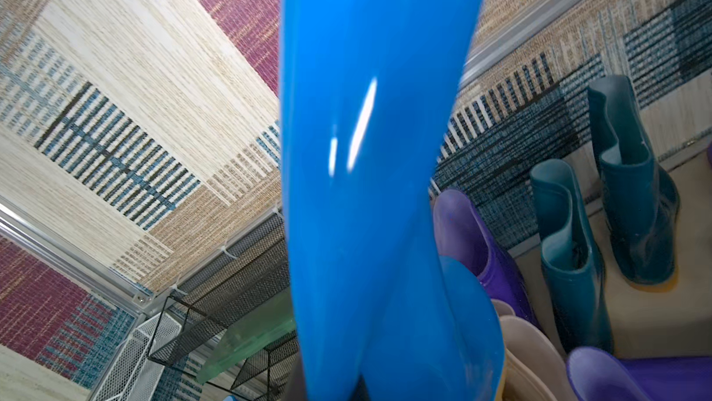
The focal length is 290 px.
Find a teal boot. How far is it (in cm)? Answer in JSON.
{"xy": [640, 195], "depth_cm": 32.6}
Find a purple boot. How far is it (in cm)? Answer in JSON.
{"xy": [465, 239], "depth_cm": 38.7}
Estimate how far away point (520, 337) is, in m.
0.274
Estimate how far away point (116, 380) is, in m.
0.505
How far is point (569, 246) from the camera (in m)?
0.302
